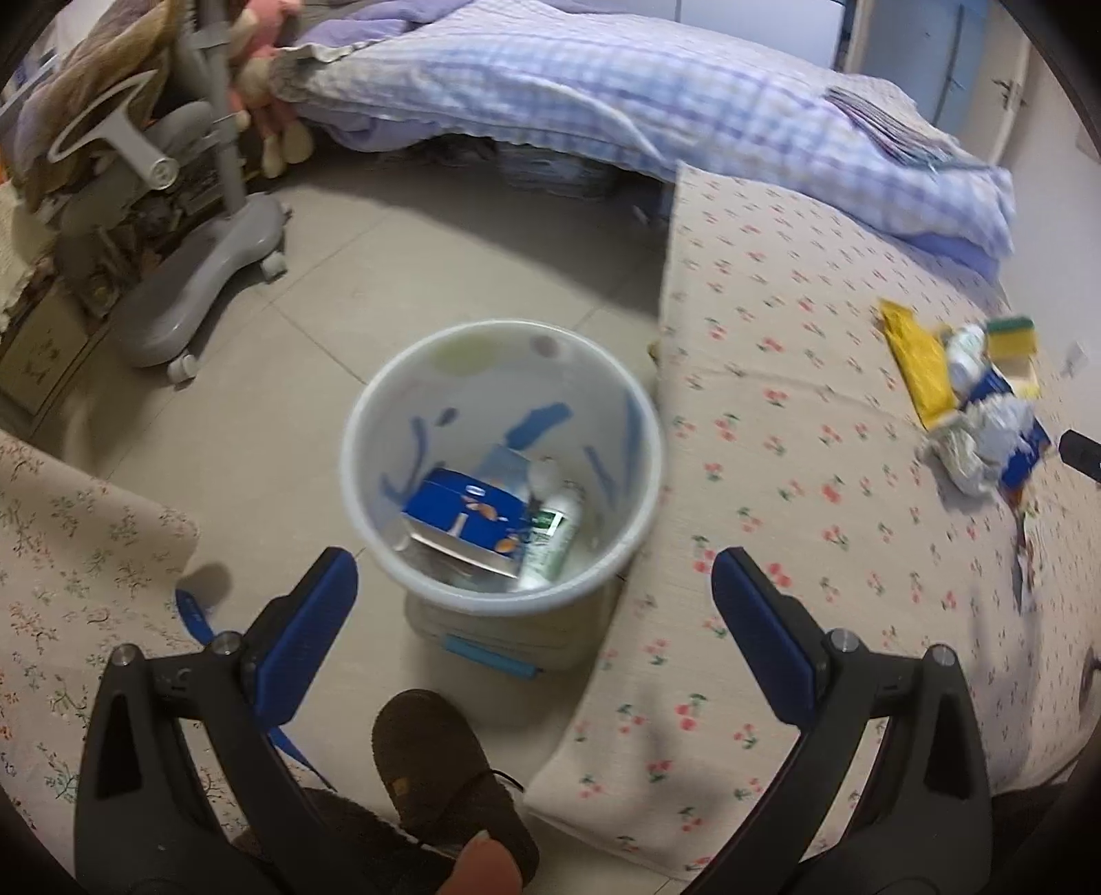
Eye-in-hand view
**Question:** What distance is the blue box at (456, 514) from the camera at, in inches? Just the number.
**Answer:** 13

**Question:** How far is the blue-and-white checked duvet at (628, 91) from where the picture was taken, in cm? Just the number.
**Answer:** 45

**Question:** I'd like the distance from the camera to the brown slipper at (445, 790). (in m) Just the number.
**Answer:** 0.28

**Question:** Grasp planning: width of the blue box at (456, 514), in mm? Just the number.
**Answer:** 94

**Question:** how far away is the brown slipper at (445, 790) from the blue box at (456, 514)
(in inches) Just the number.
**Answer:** 11

